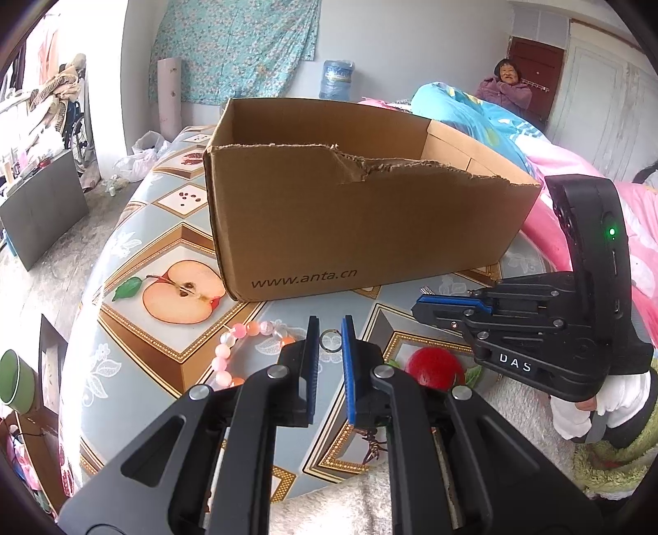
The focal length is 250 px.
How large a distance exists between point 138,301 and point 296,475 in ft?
0.541

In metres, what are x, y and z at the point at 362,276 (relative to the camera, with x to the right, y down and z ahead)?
(0.024, 0.011, 0.195)

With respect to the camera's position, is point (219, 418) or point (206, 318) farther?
point (206, 318)

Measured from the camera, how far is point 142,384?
0.111m

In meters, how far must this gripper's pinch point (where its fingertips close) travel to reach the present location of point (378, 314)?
0.070

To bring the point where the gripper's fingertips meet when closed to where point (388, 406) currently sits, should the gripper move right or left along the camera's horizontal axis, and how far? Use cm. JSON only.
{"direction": "right", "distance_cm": 1.8}

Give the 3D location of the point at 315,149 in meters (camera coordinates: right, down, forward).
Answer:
(-0.007, -0.053, 0.110)

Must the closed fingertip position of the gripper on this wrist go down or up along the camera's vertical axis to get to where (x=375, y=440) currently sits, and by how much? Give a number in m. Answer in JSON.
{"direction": "down", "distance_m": 0.069}

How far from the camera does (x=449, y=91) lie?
60.2cm

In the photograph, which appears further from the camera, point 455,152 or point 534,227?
point 534,227

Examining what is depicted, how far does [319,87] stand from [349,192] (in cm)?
223.5

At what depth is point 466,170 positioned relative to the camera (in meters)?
0.297

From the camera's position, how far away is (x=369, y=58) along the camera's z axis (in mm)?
1677

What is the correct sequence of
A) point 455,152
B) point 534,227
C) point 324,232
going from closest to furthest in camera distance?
1. point 324,232
2. point 455,152
3. point 534,227

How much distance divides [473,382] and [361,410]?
0.138 m

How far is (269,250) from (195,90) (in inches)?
86.88

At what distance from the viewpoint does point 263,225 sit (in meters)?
0.133

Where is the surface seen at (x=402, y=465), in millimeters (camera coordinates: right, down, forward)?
(16, 46, 41)

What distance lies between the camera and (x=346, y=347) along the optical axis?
3.71 inches

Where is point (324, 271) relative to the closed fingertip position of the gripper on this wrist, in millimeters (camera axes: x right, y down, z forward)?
(-4, -28, 47)

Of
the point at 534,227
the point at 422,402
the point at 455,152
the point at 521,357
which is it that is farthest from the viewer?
the point at 534,227

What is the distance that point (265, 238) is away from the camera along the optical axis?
140 millimetres

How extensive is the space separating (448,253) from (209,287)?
0.206m

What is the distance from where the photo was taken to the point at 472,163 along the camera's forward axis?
0.931ft

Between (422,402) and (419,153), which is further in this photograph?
(419,153)

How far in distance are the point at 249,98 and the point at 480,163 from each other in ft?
0.997

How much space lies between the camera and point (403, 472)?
0.039m
